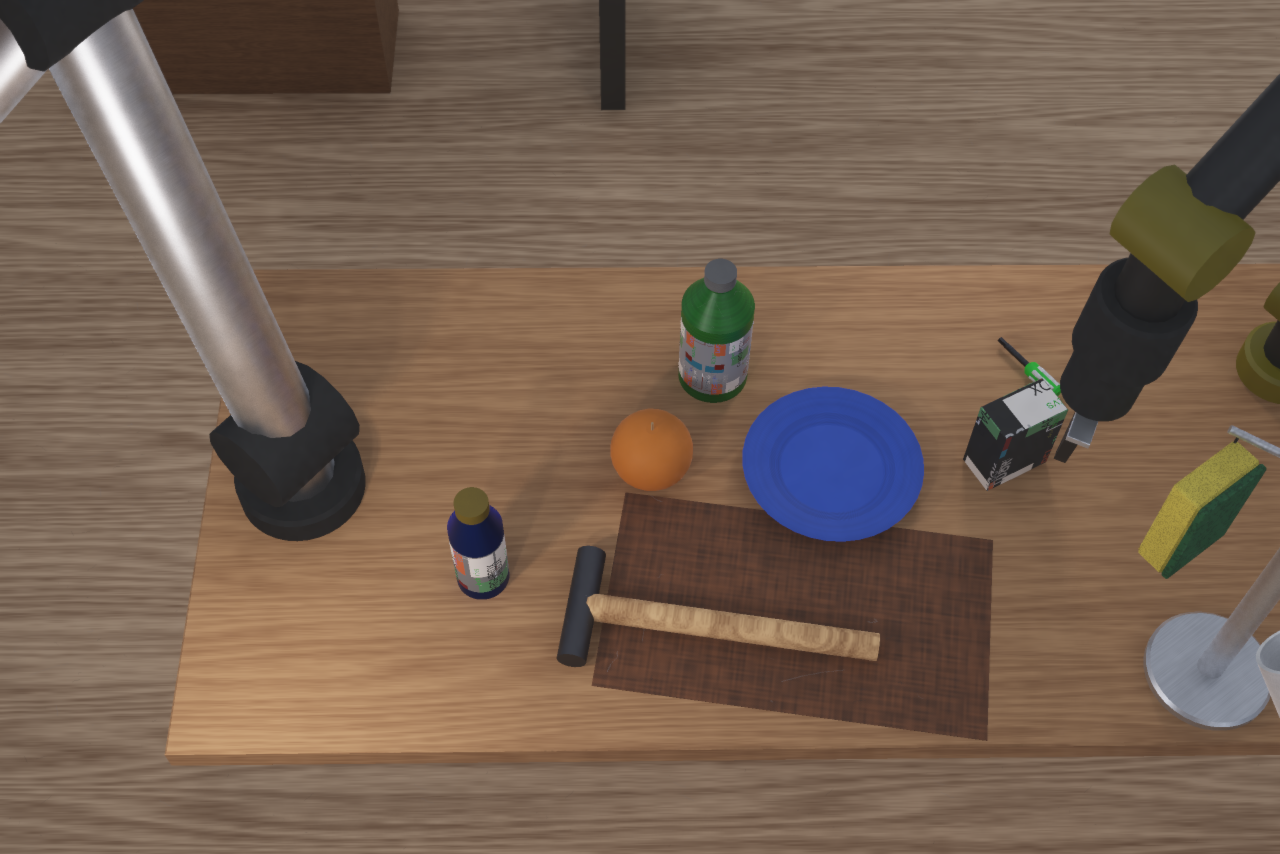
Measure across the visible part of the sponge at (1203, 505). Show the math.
Physical size: about 11.4 cm
Edges: (1150, 562), (1251, 454)
Size in the image = sqrt((1251 - 1150)^2 + (562 - 454)^2) = 148 px
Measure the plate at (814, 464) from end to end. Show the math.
Physical size: about 17.4 cm
Edges: (742, 464), (923, 464)
Size in the image = 923 - 742 = 181 px
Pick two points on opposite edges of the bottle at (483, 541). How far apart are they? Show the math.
Physical size: about 4.7 cm
Edges: (451, 548), (504, 538)
Size in the image = sqrt((504 - 451)^2 + (548 - 538)^2) = 54 px
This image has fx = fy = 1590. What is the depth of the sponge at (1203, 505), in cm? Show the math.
Distance from the camera = focal length * physical size / size in the image = 1590 * 11.4 / 148 = 122.5 cm
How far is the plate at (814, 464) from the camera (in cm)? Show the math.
Distance from the camera = focal length * physical size / size in the image = 1590 * 17.4 / 181 = 152.9 cm
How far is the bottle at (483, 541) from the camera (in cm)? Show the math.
Distance from the camera = focal length * physical size / size in the image = 1590 * 4.7 / 54 = 138.4 cm
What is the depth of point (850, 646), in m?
1.41
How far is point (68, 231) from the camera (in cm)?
278.6
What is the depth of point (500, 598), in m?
1.46
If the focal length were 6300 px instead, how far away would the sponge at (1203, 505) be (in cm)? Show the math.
Distance from the camera = focal length * physical size / size in the image = 6300 * 11.4 / 148 = 485.3 cm
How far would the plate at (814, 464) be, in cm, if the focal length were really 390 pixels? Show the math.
Distance from the camera = focal length * physical size / size in the image = 390 * 17.4 / 181 = 37.5 cm
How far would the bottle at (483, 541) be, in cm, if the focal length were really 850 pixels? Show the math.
Distance from the camera = focal length * physical size / size in the image = 850 * 4.7 / 54 = 74.0 cm
